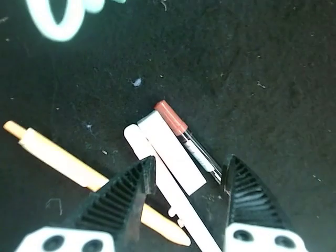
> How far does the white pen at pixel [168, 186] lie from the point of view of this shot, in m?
0.172 meters.
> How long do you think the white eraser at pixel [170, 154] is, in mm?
66 millimeters.
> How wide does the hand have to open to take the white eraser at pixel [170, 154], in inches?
0.7 inches.
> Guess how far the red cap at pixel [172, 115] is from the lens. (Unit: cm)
17.2 centimeters.
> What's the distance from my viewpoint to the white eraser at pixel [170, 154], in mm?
171 millimeters.
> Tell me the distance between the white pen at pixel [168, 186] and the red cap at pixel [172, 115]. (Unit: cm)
5.1 centimeters.
